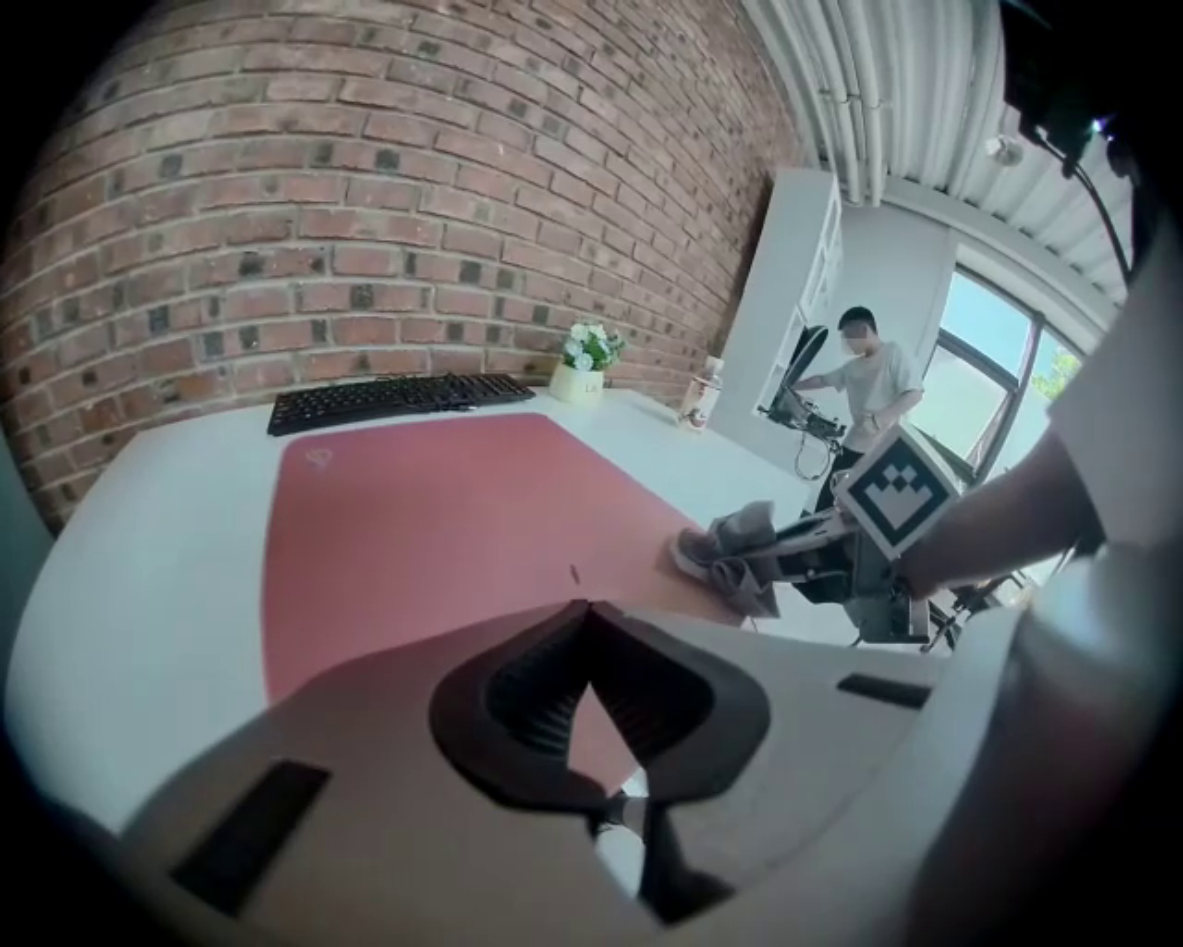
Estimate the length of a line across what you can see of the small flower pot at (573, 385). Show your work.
Actual size: about 11.2 cm
Opposite edges: (552, 380), (601, 391)
Size in pixels = sqrt((601 - 552)^2 + (391 - 380)^2) = 50 px
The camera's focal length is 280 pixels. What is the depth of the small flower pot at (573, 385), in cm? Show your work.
Depth = focal length * actual size / size in pixels = 280 * 11.2 / 50 = 62.7 cm
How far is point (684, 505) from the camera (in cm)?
35.2
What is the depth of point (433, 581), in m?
0.177
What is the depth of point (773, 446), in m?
1.115
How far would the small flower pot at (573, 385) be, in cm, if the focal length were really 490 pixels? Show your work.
Depth = focal length * actual size / size in pixels = 490 * 11.2 / 50 = 109.8 cm
